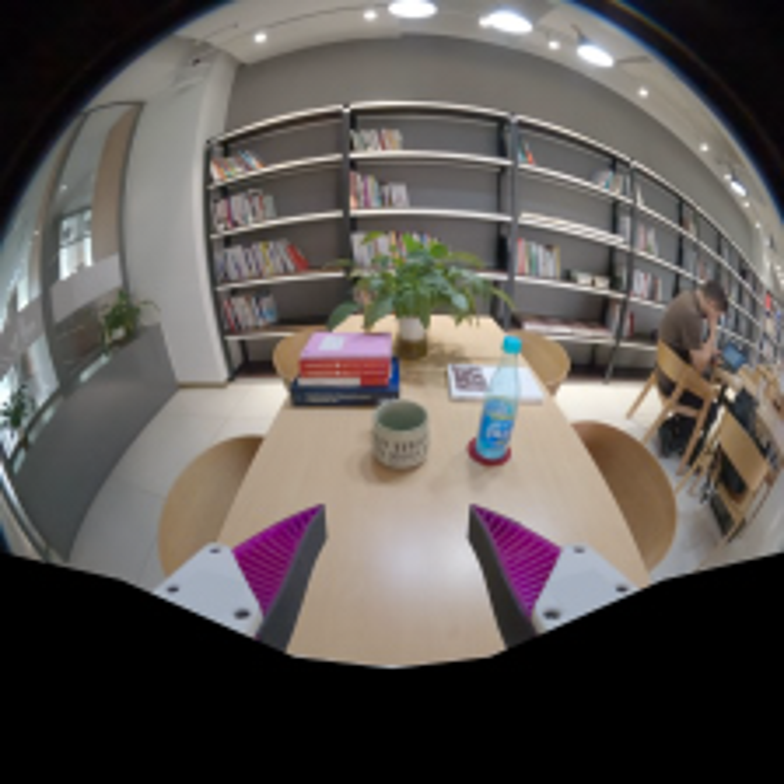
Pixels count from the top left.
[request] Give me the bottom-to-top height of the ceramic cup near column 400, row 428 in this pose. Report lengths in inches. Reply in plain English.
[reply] I'd say 3.6 inches.
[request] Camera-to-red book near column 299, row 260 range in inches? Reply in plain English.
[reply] 78.6 inches from the camera.
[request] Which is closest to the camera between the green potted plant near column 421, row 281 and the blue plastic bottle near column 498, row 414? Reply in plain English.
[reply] The blue plastic bottle, it seems.
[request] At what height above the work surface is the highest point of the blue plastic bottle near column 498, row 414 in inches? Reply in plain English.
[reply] It reaches 7.4 inches.
